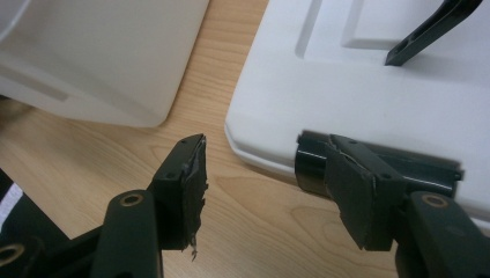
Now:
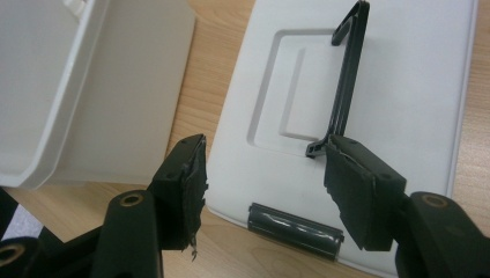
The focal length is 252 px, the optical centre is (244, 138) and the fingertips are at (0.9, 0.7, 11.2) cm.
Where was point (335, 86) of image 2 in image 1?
out of view
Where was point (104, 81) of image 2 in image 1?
out of view
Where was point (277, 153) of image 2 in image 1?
[341, 65]
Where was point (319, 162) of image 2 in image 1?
[411, 70]
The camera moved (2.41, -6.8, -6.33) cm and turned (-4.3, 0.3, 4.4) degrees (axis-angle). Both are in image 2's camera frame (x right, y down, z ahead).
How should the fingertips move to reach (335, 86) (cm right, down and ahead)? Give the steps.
Match in image 1: out of view, so can't triangulate
Depth ≈ 19.6 cm
Right of the camera = (x − centre x) × depth / focal length = (335 − 244) × 19.6 / 252 = 7.1 cm
Down from the camera = (y − centre y) × depth / focal length = (86 − 138) × 19.6 / 252 = -4.0 cm
Offset = (right, down, depth) − fingertips = (7.1, -4.0, 19.6) − (0.9, 0.7, 11.2) = (6.2, -4.7, 8.4) cm
Is that point where the fingertips would close? no
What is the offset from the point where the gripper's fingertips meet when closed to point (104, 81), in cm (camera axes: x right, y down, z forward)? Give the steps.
Match in image 1: out of view, so can't triangulate
Depth ≈ 19.3 cm
Right of the camera = (x − centre x) × depth / focal length = (104 − 244) × 19.3 / 252 = -10.7 cm
Down from the camera = (y − centre y) × depth / focal length = (81 − 138) × 19.3 / 252 = -4.4 cm
Offset = (right, down, depth) − fingertips = (-10.7, -4.4, 19.3) − (0.9, 0.7, 11.2) = (-11.6, -5.1, 8.1) cm
Is that point where the fingertips would close? no
